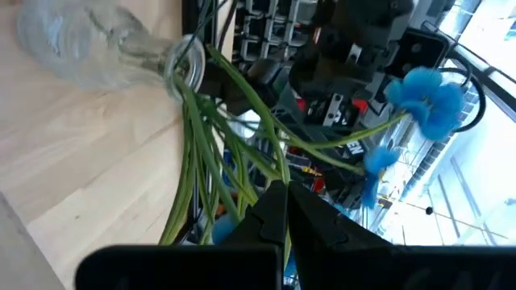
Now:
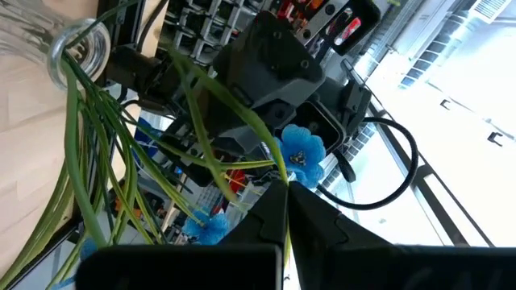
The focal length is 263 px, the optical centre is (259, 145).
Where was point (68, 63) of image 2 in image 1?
[179, 77]
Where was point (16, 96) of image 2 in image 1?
[138, 121]
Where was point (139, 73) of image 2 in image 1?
[224, 81]
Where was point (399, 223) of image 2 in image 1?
out of view
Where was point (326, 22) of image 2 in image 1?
out of view
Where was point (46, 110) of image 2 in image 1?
[158, 130]
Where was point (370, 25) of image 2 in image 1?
moved
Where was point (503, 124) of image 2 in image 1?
out of view
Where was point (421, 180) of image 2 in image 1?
out of view
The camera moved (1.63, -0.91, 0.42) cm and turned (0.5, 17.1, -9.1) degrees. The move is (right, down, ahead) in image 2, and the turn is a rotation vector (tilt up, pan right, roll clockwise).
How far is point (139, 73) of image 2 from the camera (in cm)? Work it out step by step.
In image 1: (224, 81)
Lens distortion: small
With the camera's turn undone = (224, 81) rotated by (-0.5, -17.1, 9.1) degrees = (151, 66)
Disparity in x = 151 − 139 = 12 px
Pixels from centre = 151 − 259 = -108 px
Depth = (focal length × move right − pixels from centre × move ahead) ÷ disparity = (263 × 1.63 − (-108) × 0.42) ÷ 12 = (428.69 − (-45.36)) ÷ 12 = 474.05 ÷ 12 = 39.5 cm
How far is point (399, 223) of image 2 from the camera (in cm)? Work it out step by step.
In image 1: out of view, so can't triangulate
Depth by eye ≈ 299.9 cm
